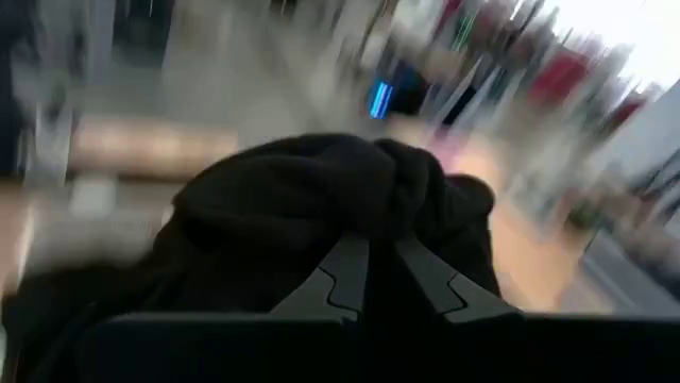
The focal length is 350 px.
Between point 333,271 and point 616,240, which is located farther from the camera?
point 616,240

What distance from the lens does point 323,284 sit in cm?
6.8

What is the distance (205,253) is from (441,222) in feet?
0.258

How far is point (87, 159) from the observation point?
0.639 meters

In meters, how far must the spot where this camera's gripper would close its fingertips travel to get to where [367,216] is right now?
0.016

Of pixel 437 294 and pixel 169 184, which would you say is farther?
pixel 169 184

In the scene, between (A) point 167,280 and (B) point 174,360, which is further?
(A) point 167,280

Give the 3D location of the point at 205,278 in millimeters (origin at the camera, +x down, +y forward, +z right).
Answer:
(28, 113, -44)

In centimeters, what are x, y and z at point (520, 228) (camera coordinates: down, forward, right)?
(11.4, 110.8, 58.3)

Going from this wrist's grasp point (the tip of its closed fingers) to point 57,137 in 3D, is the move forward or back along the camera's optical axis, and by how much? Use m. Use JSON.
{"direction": "forward", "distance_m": 0.534}

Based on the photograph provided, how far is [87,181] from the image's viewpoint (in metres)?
0.605

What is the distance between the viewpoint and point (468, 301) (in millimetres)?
62

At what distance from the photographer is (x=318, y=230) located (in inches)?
4.14

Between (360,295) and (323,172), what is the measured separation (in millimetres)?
49

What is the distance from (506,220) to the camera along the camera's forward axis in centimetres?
110.8

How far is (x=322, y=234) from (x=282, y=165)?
1.00 inches

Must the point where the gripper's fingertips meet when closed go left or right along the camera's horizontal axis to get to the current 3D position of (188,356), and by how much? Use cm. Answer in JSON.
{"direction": "left", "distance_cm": 2.6}

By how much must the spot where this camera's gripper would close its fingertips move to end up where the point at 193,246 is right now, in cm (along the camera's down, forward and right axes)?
(0.0, 0.9, -6.1)

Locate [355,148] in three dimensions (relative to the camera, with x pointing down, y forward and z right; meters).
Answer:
(-0.014, 0.111, 0.005)

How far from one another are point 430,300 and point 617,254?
1.155m

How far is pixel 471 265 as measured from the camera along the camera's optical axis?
0.113 meters

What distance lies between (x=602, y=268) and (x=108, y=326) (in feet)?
3.836

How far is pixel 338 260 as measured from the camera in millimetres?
79

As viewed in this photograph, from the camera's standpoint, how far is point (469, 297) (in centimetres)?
6.3

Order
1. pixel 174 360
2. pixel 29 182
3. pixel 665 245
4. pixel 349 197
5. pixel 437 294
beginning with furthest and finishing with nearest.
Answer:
pixel 665 245 > pixel 29 182 > pixel 349 197 > pixel 437 294 > pixel 174 360

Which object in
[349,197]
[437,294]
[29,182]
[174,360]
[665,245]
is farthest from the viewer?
[665,245]

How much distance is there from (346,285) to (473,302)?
0.077 feet
